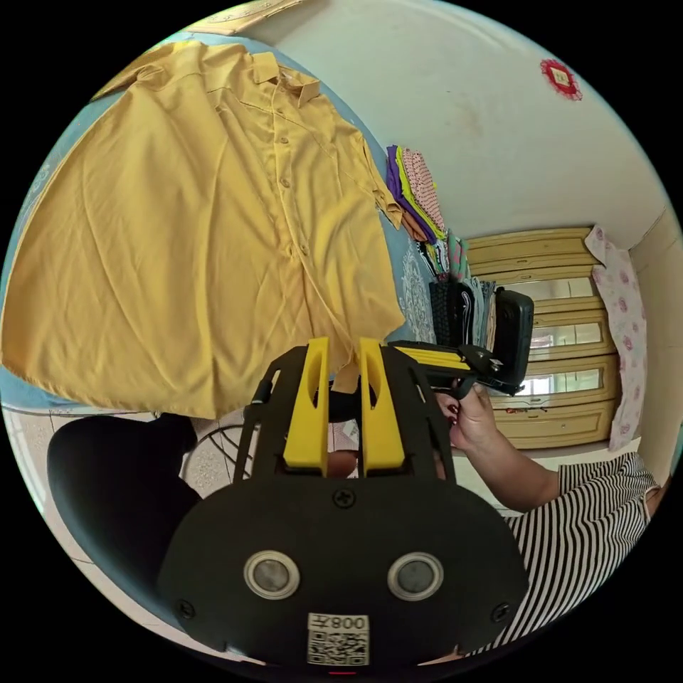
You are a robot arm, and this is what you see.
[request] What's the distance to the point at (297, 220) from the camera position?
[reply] Around 23.2 cm.
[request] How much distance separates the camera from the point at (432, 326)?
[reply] Around 85.6 cm.
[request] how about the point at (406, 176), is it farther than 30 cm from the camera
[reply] Yes.
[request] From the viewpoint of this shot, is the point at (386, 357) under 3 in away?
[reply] No.
